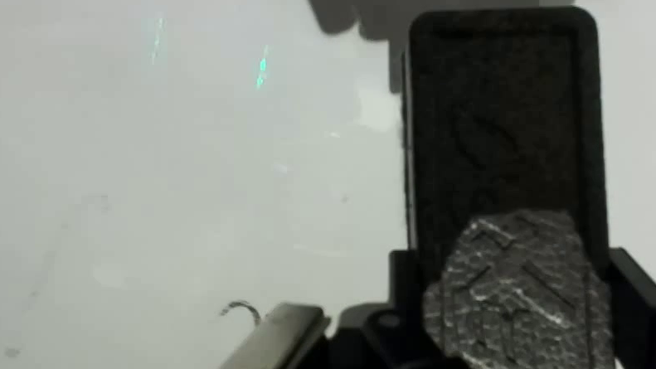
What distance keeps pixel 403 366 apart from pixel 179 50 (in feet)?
0.59

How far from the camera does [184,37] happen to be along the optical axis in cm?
24.5

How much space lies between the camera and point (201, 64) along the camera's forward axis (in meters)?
0.24

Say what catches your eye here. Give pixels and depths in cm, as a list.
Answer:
- black eraser (507, 115): 15.0 cm
- dark curved stroke (241, 304): 23.3 cm

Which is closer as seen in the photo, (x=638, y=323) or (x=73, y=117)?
(x=638, y=323)

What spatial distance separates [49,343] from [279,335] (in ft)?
0.49

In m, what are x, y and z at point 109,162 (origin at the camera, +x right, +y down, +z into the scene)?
(-0.080, -0.008, 0.239)

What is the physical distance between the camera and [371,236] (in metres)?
0.24

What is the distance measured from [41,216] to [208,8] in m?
0.10

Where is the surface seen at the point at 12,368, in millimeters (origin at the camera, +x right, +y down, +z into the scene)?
(-110, 66, 227)

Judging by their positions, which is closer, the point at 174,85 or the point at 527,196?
the point at 527,196

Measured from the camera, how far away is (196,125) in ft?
0.79

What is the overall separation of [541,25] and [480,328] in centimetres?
7.9

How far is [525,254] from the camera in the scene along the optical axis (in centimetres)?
14.3

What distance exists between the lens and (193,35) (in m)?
0.24

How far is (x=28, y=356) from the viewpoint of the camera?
0.23 m

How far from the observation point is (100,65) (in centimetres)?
24.3
